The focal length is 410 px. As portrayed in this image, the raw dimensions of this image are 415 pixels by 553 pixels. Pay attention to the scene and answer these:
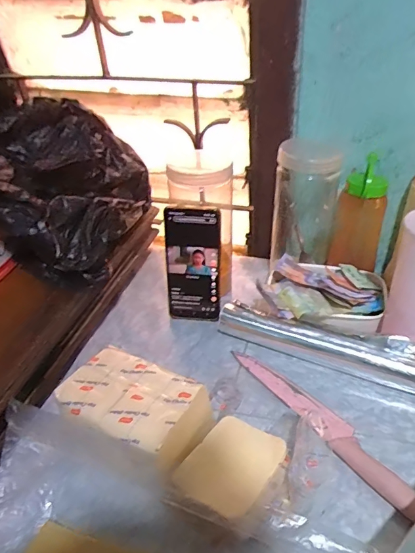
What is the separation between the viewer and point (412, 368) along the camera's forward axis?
0.455 meters

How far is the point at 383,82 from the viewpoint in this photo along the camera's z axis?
54.6cm

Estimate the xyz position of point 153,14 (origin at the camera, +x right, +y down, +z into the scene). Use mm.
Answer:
(-77, -381, 637)

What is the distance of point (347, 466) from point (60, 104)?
1.934ft

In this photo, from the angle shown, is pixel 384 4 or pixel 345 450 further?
pixel 384 4

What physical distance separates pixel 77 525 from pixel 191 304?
313 mm

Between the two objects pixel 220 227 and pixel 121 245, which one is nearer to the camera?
pixel 220 227

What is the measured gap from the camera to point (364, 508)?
371mm

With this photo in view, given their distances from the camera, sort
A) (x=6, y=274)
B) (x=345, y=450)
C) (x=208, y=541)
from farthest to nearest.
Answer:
(x=6, y=274), (x=345, y=450), (x=208, y=541)

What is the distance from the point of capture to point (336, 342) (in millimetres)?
508

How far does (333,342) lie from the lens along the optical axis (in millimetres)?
510

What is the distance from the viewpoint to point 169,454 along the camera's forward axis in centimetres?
37.6

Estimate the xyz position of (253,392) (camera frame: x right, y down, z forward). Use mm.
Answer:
(58, 146, 496)

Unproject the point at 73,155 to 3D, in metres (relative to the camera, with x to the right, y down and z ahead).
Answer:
(-0.187, -0.168, 0.609)

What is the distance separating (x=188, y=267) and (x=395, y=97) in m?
0.363

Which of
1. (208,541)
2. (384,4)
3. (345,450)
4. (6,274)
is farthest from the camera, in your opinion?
(6,274)

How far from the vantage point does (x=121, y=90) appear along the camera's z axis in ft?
2.535

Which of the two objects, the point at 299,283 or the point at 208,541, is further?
the point at 299,283

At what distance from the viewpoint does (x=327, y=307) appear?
1.752ft

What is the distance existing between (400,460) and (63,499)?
0.346 metres

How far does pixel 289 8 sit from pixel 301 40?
0.040 metres

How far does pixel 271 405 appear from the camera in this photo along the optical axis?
0.481 meters

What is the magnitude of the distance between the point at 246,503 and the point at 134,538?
112 millimetres
